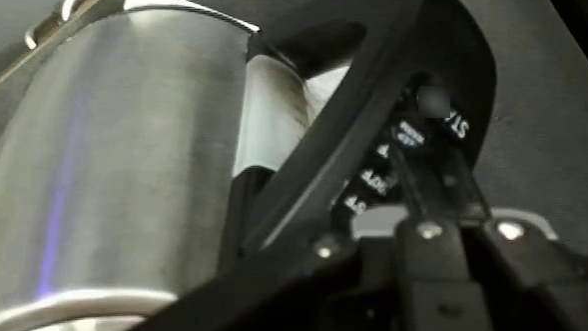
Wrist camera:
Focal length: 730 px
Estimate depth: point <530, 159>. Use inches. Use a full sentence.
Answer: Point <530, 159> lies at roughly 15.9 inches from the camera.
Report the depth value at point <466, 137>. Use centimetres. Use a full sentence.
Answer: The camera sees point <466, 137> at a depth of 18.6 centimetres.
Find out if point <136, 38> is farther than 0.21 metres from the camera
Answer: yes
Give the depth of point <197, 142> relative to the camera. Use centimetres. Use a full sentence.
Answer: The distance from the camera to point <197, 142> is 22.5 centimetres.
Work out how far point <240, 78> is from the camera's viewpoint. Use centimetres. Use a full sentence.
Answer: Point <240, 78> is at a depth of 28.8 centimetres.
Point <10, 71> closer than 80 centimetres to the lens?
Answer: yes
